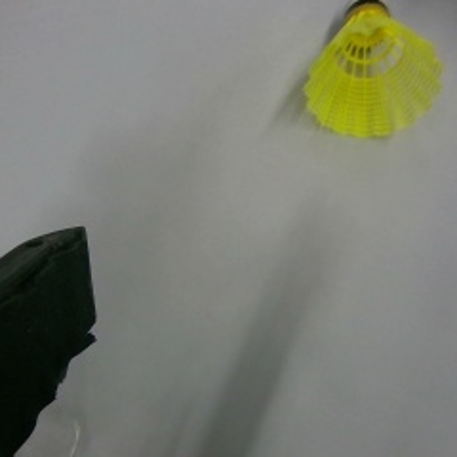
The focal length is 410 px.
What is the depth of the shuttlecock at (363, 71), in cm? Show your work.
True size ≈ 6.0 cm
Edges: (328, 48), (425, 111)
Size in pixels = sqrt((425 - 328)^2 + (111 - 48)^2) = 116 px
Distance from the camera = focal length * true size / size in pixels = 410 * 6.0 / 116 = 21.2 cm
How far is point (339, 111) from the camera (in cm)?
23.0
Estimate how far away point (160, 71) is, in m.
0.235
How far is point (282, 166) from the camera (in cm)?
22.3
